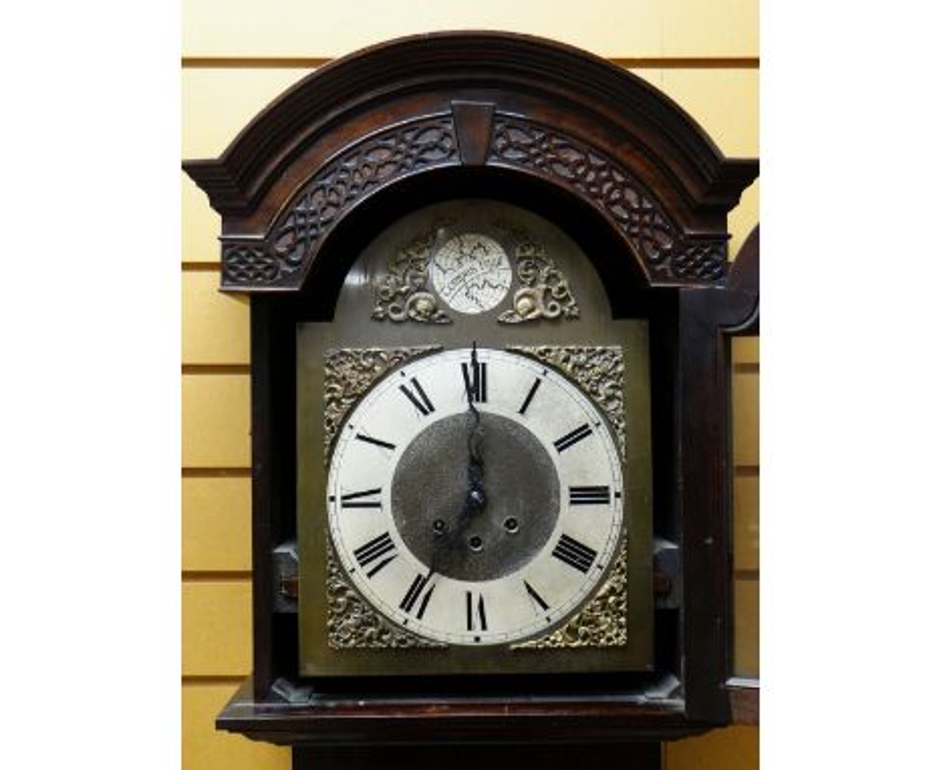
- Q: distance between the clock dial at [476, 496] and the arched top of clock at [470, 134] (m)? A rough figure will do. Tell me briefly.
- Estimated: 0.3 m.
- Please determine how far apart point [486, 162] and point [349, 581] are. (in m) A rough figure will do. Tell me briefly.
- Roughly 0.4 m in a straight line.
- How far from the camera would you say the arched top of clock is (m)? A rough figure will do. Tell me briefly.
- 1.4 m.
